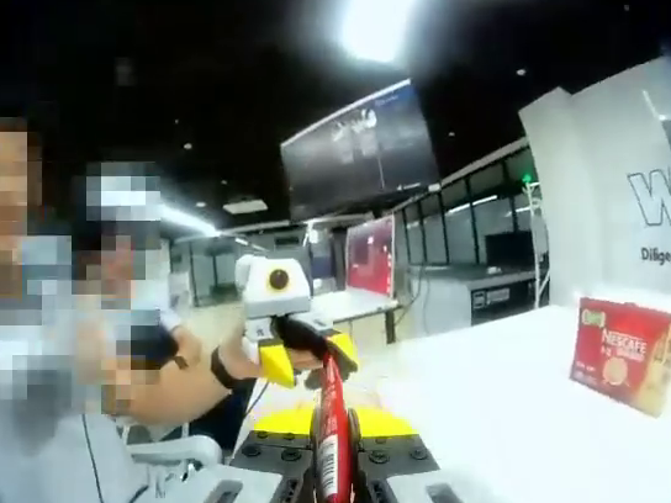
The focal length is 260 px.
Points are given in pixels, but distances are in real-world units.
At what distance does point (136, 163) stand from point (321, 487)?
12.266ft

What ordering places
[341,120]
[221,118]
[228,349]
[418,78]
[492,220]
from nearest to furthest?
[228,349] → [341,120] → [418,78] → [221,118] → [492,220]

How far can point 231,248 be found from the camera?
5041 mm

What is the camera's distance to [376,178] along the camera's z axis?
2.310ft

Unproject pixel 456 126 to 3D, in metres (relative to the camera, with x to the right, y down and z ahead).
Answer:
(1.426, -1.541, 2.620)

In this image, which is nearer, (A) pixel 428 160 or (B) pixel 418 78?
(A) pixel 428 160

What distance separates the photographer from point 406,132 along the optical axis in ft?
2.036

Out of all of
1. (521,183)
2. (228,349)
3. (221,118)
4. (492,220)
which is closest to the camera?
(228,349)

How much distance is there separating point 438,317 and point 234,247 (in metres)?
4.118

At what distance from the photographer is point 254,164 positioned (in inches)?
134.06

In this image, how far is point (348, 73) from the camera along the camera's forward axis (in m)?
1.907

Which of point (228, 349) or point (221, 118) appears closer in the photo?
point (228, 349)

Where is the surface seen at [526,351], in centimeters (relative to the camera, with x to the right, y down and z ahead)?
(47.0, 22.8, 47.7)

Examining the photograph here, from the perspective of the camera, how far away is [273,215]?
16.886 feet

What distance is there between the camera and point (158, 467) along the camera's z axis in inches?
11.02

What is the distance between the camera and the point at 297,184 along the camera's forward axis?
93.1cm

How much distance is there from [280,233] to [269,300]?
199.12 inches

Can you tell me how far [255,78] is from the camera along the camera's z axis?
6.051ft

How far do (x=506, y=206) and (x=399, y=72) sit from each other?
2506mm

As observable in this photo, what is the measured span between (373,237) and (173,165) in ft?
10.921

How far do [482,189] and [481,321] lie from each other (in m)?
2.536

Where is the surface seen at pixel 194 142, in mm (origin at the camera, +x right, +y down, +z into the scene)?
(-1640, -1344, 2567)

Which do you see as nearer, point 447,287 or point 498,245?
point 447,287
